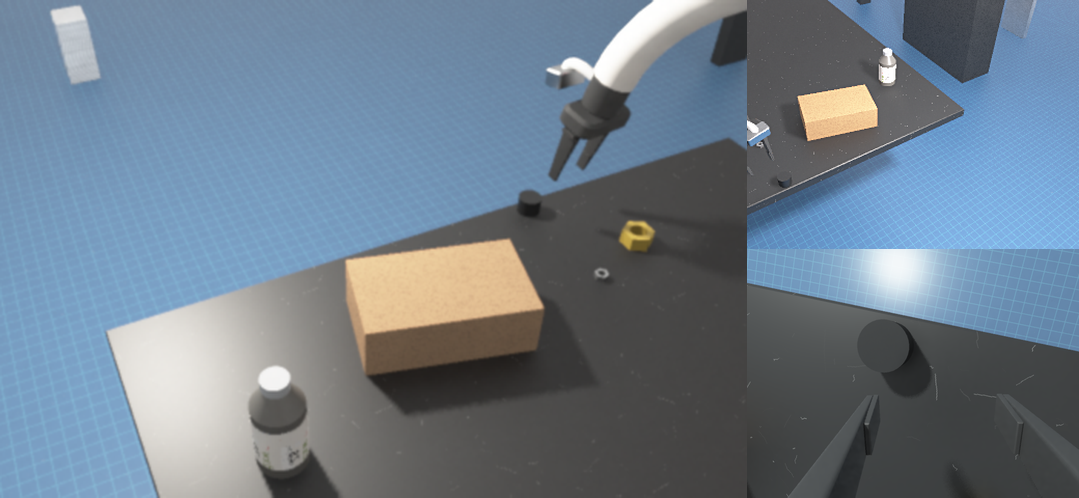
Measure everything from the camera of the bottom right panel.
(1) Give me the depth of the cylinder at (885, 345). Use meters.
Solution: 0.167 m, roughly.
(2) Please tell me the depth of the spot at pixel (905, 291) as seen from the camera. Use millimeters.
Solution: The depth is 903 mm.
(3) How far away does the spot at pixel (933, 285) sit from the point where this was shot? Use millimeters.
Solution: 889 mm or so.
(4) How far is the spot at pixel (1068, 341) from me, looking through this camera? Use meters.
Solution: It's roughly 0.862 m from the lens.
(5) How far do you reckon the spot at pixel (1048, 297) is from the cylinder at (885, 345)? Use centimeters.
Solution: approx 85.2 cm
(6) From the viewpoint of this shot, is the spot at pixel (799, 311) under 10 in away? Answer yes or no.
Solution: Yes.
